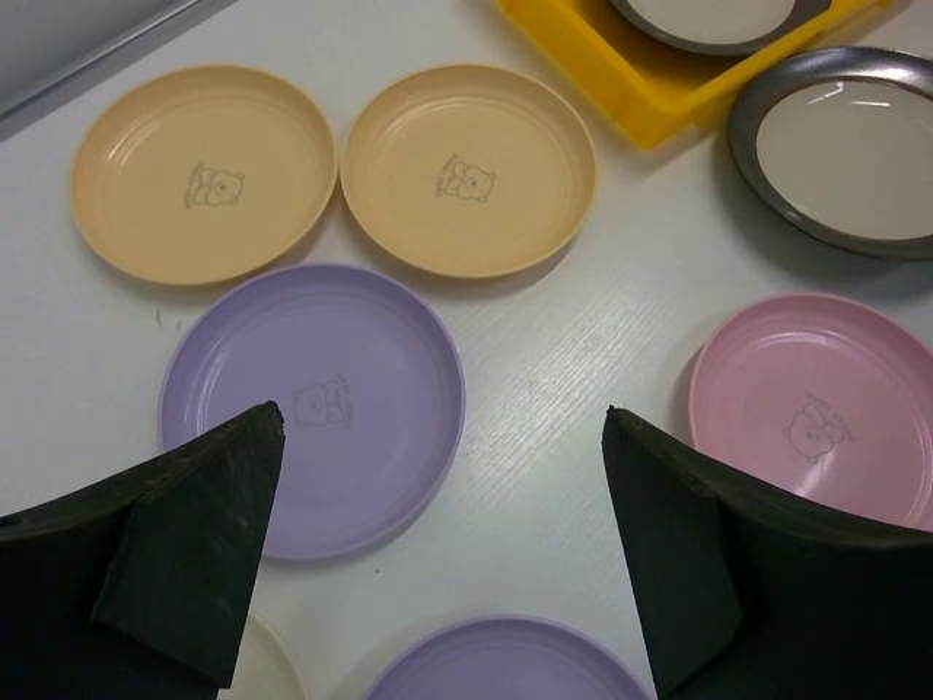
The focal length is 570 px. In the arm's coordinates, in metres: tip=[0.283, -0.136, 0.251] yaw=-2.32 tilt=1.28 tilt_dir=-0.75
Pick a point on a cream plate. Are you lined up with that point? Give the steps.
Cream plate: pixel (267, 671)
Spot straight below the gripper: (461, 525)
Error right in the picture ≈ -0.116 m
Error up in the picture ≈ -0.084 m
Picture right, in the arm's axes = (cos(yaw), sin(yaw)) = (cos(-2.32), sin(-2.32)) = (-0.681, -0.732)
Picture up, in the arm's axes = (-sin(yaw), cos(yaw)) = (0.732, -0.681)
Move = error right × picture right + error up × picture up = -0.116 × (-0.681, -0.732) + (-0.084) × (0.732, -0.681) = (0.018, 0.142) m
Goal = tip + move = (0.283, -0.136) + (0.018, 0.142) = (0.301, 0.006) m
Length of the move = √(0.018² + 0.142²) = 0.143 m
Lined up (within 0.02 m)? 0.143 ≥ 0.02, so no
